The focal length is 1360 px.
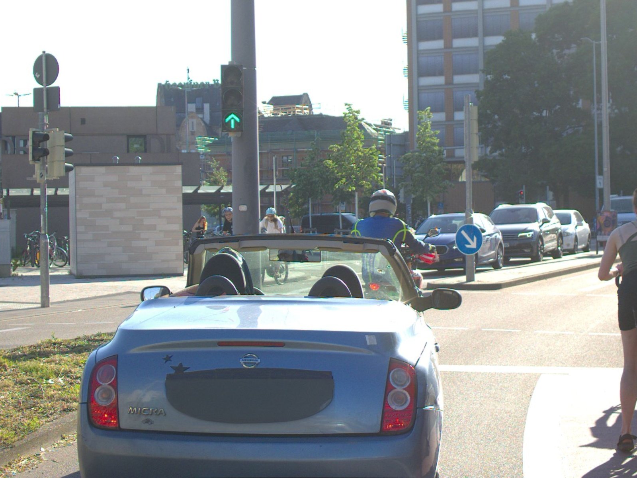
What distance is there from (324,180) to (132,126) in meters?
10.6

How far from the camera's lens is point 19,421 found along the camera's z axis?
9182mm

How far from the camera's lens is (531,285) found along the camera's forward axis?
89.3 feet

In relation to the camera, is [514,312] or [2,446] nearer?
[2,446]

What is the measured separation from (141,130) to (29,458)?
64.9 meters

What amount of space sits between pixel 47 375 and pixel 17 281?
2025cm

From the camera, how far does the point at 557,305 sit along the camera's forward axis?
72.2 ft

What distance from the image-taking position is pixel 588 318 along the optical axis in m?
19.7

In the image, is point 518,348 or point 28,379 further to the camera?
point 518,348

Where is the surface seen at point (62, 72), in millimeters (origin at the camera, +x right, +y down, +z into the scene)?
(-4611, -2981, 24495)

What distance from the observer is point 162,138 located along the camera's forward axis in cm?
7245

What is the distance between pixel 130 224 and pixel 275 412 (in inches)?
1143

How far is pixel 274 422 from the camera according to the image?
230 inches

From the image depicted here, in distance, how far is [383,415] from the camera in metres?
5.75

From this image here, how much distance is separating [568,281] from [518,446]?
20111 mm

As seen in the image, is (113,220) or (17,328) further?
(113,220)

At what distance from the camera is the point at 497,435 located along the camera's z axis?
9.61 meters

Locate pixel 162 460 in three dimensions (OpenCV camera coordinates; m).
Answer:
(-0.66, 0.92, 5.72)

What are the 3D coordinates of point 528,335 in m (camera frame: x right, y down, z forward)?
(2.64, 1.20, 17.17)

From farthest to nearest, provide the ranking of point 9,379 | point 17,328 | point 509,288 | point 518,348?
1. point 509,288
2. point 17,328
3. point 518,348
4. point 9,379

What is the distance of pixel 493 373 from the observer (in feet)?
43.1

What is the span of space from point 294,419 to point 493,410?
5.31 m

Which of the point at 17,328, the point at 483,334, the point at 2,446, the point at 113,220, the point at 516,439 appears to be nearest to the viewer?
the point at 2,446
